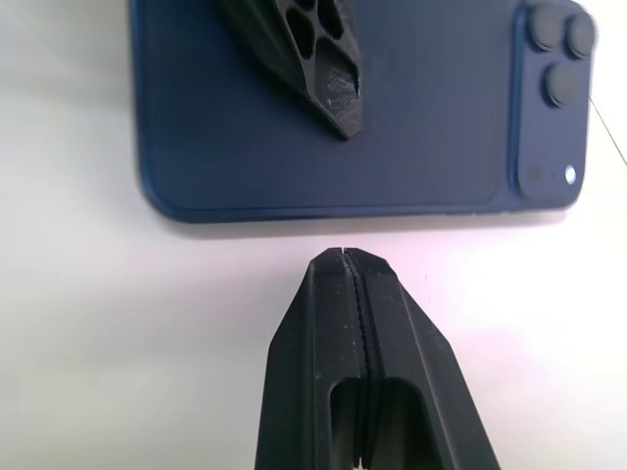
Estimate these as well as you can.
Compare the spot at pixel (566, 41) with the spot at pixel (378, 363): which one is closer to the camera?
Closer: the spot at pixel (378, 363)

Compared with the spot at pixel (411, 382), is the spot at pixel (354, 134) closer to the camera? Reply YES or NO.
NO

Could you estimate how far the spot at pixel (490, 187) is from the camera?
Estimated at 15.8 cm.

From the camera's viewpoint, is the spot at pixel (498, 172) closer in than the spot at pixel (163, 245)? Reply YES or NO.
NO

Tell me the distance between the spot at pixel (411, 382) and the spot at pixel (163, 245).
roughly 7.9 cm

